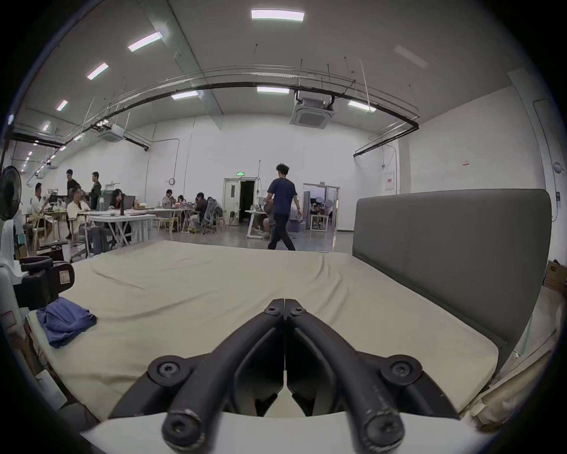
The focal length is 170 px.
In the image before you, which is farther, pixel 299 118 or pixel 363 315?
pixel 299 118

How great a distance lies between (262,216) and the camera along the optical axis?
4770 millimetres

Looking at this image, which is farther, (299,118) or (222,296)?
(299,118)

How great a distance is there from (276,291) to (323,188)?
286.99 inches

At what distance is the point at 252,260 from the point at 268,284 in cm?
37.9

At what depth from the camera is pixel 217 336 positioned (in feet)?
1.250

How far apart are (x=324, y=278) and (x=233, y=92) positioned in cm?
716.5

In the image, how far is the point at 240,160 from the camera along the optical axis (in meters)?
6.887

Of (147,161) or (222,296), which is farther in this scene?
(147,161)

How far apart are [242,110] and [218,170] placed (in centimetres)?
301.5

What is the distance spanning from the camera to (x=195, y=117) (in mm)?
6365

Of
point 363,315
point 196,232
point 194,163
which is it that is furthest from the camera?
point 194,163

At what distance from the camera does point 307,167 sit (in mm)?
7173

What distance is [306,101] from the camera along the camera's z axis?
328.6 cm

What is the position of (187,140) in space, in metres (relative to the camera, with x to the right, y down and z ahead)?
(-4.584, -4.144, 6.476)

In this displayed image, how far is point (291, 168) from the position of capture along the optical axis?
712.1cm

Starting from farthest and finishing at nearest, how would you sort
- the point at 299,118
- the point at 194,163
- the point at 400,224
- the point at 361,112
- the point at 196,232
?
1. the point at 194,163
2. the point at 361,112
3. the point at 196,232
4. the point at 299,118
5. the point at 400,224

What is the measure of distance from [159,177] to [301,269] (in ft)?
28.548

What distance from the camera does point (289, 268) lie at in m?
1.014

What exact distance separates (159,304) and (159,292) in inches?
3.82

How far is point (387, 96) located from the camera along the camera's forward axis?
3851mm

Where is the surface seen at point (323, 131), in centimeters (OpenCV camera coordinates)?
(191.6, -452.9, 700.9)

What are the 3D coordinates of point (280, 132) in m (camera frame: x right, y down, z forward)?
(-0.112, -4.319, 6.879)
